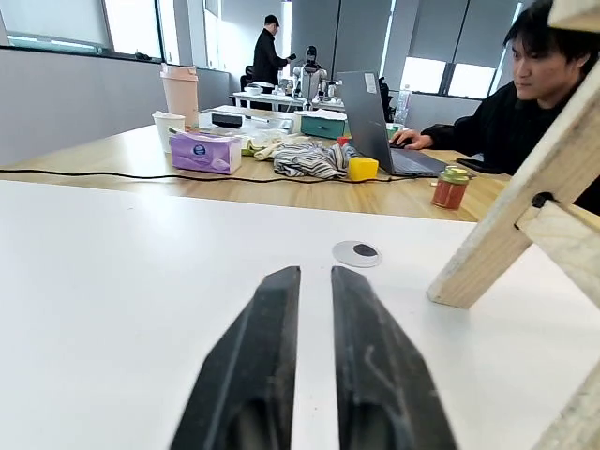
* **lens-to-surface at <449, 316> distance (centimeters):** 25.3
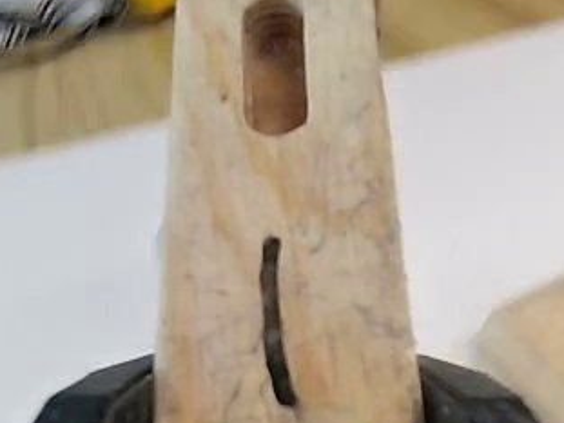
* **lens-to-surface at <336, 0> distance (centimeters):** 11.8
